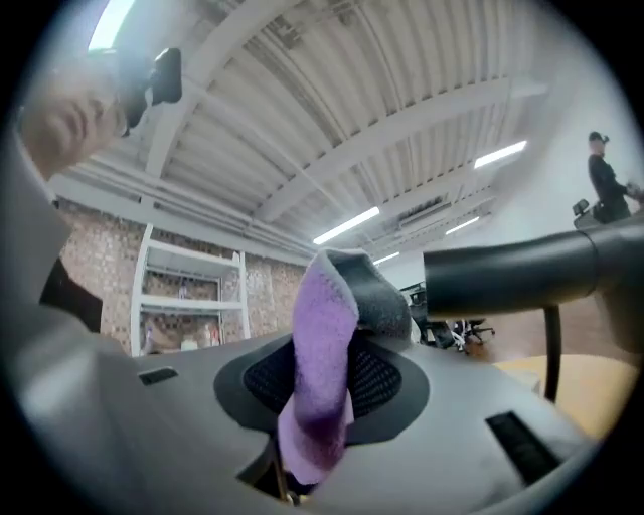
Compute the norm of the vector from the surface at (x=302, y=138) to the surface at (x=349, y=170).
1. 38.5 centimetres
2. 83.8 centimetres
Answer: 2.
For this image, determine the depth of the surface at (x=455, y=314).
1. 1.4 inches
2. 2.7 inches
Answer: 2.
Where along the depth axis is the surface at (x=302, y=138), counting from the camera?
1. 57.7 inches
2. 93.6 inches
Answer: 1.
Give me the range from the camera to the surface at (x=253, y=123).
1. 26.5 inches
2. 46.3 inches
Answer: 2.
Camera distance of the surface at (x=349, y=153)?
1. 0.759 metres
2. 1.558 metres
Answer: 2.
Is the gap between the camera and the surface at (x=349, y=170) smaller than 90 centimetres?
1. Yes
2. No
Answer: 2.
